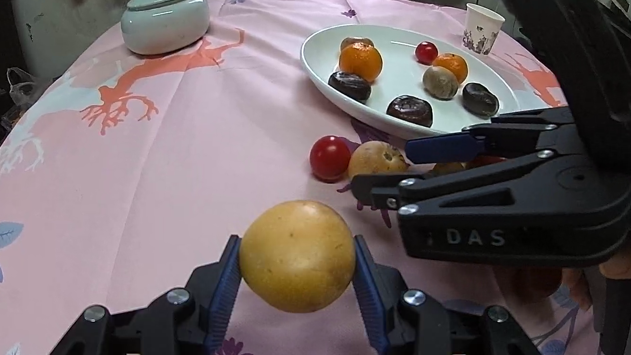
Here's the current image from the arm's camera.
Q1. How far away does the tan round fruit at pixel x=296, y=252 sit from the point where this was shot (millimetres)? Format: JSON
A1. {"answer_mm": 97}

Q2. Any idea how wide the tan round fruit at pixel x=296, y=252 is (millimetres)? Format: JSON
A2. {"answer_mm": 43}

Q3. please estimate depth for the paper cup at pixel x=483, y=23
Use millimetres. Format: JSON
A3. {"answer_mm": 354}

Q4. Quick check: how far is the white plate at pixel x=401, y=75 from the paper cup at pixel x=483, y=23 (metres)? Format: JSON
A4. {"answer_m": 0.215}

